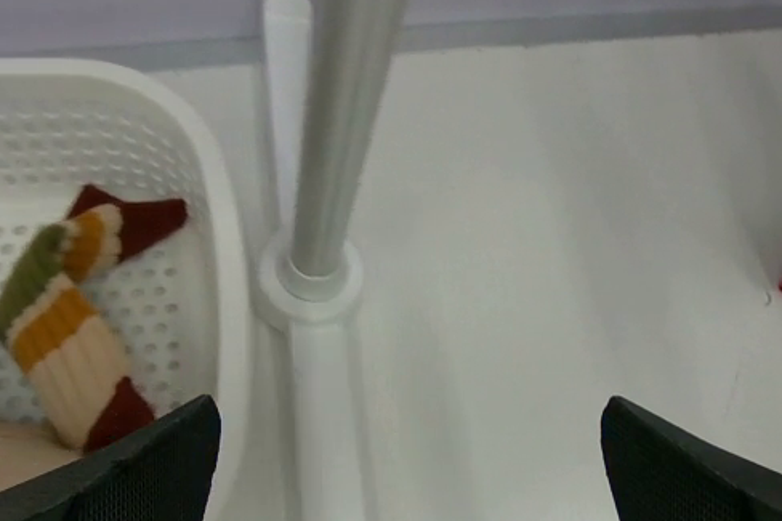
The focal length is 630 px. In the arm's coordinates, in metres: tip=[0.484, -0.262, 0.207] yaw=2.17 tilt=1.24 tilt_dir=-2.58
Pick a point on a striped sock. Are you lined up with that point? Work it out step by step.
Striped sock: at (63, 313)
Where the gripper would land if it went straight down: (370, 502)
Offset right in the image ≈ -0.140 m
Offset up in the image ≈ 0.073 m
Image right, in the arm's axes = (cos(yaw), sin(yaw)) = (cos(2.17), sin(2.17)) = (-0.564, 0.826)
Image up, in the arm's axes = (-sin(yaw), cos(yaw)) = (-0.826, -0.564)
Move = offset right × image right + offset up × image up = -0.140 × (-0.564, 0.826) + 0.073 × (-0.826, -0.564) = (0.019, -0.157) m
New position = tip + move = (0.484, -0.262) + (0.019, -0.157) = (0.503, -0.419) m
Length of the move = √(0.019² + (-0.157)²) = 0.158 m
Lined up (within 0.02 m)? 0.158 ≥ 0.02, so no
